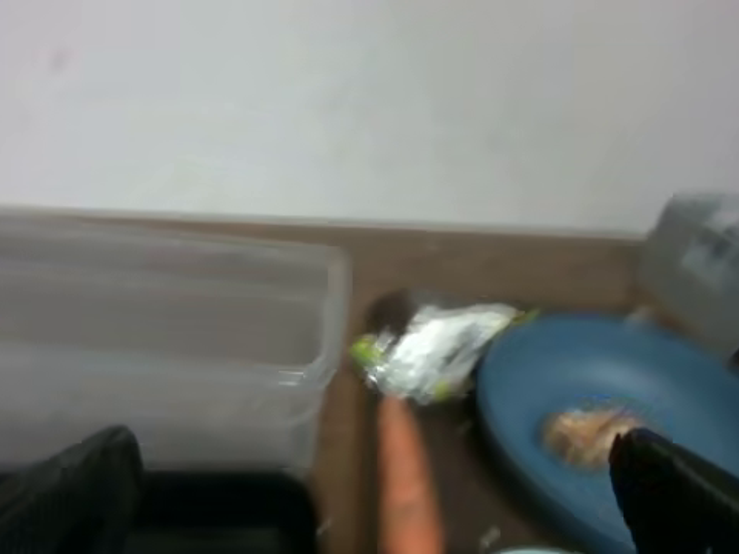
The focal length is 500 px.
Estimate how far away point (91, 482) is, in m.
0.079
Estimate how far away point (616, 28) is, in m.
0.565
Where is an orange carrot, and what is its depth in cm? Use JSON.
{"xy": [410, 507], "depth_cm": 25.5}
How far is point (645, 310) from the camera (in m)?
0.523
